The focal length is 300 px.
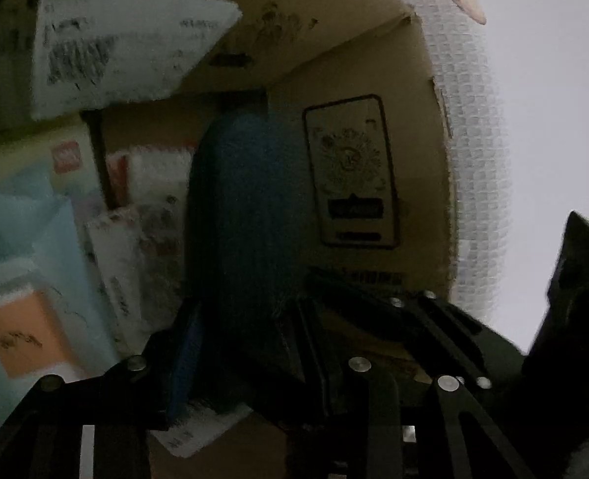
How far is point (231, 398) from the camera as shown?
11.7 cm

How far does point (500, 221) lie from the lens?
0.679 ft

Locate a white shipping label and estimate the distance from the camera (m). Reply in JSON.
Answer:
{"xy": [113, 49], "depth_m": 0.094}

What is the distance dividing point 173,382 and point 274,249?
7.0cm

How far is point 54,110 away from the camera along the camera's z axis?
111mm

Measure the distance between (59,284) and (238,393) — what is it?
0.11 m

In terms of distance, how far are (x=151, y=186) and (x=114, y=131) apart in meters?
0.05

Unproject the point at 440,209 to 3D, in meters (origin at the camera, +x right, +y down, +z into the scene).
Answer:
(0.096, -0.018, 0.180)

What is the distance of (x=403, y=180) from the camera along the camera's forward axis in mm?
191

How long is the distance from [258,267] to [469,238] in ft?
0.59

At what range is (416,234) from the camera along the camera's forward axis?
0.639 ft

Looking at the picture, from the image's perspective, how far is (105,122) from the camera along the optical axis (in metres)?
0.17

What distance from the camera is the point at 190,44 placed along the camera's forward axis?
0.12 m

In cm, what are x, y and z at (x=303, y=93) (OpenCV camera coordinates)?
(0.9, -11.1, 21.2)

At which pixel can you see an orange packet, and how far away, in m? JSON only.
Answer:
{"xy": [24, 335], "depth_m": 0.073}

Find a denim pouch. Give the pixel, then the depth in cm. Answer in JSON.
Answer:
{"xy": [250, 217], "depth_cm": 12.1}

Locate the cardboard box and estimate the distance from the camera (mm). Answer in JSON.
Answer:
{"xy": [358, 64], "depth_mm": 181}

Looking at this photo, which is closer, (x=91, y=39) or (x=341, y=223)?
(x=91, y=39)

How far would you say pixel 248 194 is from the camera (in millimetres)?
120

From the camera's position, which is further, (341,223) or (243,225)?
(341,223)

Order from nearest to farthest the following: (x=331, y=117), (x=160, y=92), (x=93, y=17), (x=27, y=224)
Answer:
(x=93, y=17) → (x=27, y=224) → (x=160, y=92) → (x=331, y=117)
